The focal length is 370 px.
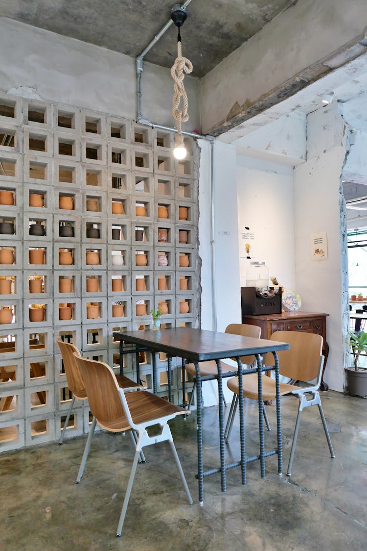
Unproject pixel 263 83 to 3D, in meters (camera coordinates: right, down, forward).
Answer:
(0.67, -1.62, 3.14)

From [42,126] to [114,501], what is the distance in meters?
2.80

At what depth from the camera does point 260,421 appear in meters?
2.33

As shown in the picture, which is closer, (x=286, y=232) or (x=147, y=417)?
(x=147, y=417)

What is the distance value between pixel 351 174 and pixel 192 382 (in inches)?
130

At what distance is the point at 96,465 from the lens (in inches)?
99.7

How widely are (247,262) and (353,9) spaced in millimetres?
2768

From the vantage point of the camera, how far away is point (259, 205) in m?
4.84

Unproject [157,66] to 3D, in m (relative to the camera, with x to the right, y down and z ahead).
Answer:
(-0.26, -2.07, 3.69)

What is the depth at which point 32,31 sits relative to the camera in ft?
10.1

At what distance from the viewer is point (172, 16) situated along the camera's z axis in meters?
2.91

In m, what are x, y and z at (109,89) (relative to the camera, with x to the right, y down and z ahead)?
(-0.67, -1.69, 3.40)

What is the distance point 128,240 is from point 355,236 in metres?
10.5

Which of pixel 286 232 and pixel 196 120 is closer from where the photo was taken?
pixel 196 120

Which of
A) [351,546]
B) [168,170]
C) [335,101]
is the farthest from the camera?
[335,101]

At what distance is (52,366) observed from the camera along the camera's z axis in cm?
304

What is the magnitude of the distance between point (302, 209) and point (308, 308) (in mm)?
1323

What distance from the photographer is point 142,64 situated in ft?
11.6

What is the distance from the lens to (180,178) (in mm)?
3783

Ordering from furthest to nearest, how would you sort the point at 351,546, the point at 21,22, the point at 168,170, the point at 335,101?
the point at 335,101 → the point at 168,170 → the point at 21,22 → the point at 351,546

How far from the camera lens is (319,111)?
4.73 m

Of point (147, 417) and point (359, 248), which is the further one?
point (359, 248)

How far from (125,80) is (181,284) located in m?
2.00
